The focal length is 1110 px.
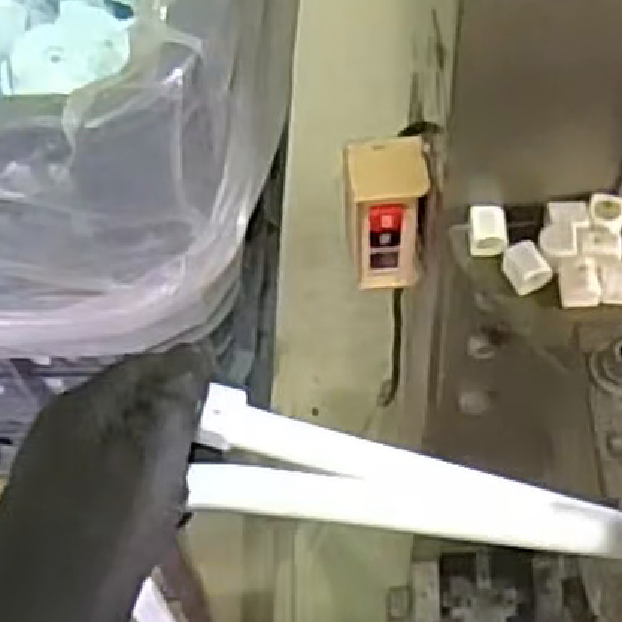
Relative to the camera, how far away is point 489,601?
47.55 inches

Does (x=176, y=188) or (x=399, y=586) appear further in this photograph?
(x=399, y=586)

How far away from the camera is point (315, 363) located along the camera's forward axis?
1.67 meters

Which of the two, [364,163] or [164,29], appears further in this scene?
[364,163]

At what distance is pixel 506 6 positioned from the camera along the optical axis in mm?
490

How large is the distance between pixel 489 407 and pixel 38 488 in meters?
0.47

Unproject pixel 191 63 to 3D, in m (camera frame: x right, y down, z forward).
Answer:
(-0.050, -0.104, 0.469)

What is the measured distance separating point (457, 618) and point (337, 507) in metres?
0.88

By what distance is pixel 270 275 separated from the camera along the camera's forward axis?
2.764 feet

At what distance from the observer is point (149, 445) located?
1.222 ft

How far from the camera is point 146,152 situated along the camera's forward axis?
48.8 cm

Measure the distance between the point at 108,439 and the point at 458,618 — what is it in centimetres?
92.6

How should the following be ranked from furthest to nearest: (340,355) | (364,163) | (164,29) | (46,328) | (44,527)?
(340,355) > (364,163) > (46,328) > (164,29) > (44,527)

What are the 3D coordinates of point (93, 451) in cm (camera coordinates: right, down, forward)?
(-7.2, 4.7, 37.6)

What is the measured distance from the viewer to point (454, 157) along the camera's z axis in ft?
1.94

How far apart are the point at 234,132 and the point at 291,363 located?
42.93 inches

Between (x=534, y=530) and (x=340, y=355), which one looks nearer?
(x=534, y=530)

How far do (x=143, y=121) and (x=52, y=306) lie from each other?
0.495 feet

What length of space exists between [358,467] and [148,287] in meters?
0.21

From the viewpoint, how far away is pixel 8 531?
366 millimetres

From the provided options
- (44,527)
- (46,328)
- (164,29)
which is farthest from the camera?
(46,328)

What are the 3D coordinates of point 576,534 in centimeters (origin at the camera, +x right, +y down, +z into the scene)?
(9.1, 7.7, 37.7)

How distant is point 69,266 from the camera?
56.1cm
